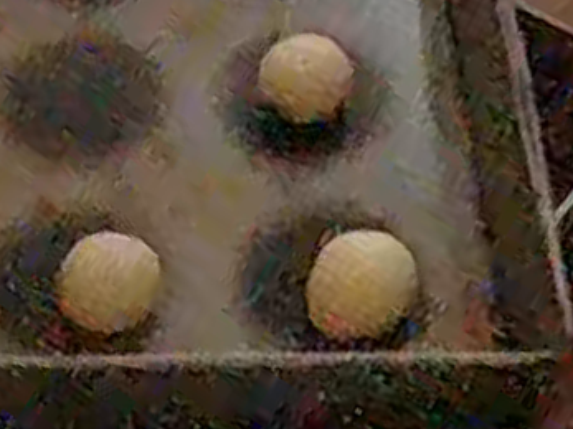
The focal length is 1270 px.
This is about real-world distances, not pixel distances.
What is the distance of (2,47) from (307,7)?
17.1 centimetres

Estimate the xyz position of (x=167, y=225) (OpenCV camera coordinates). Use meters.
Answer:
(-0.059, 0.005, 0.625)

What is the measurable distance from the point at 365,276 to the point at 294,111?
11.0 cm

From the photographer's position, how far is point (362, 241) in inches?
23.10

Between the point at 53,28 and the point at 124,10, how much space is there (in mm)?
42

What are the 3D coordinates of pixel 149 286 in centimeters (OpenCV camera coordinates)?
(-6.4, 3.3, 58.7)

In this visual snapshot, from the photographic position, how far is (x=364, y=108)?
65.1 centimetres

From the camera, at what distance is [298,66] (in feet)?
2.131

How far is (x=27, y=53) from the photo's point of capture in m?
0.669

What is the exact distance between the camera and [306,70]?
25.59 inches

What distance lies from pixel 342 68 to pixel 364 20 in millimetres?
76

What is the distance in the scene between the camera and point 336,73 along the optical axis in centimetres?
65.2

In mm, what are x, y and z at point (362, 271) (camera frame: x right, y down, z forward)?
(34, 26, 583)

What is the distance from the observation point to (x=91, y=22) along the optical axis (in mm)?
691

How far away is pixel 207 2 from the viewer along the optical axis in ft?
2.321

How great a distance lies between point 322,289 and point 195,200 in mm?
95

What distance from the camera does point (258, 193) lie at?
641mm
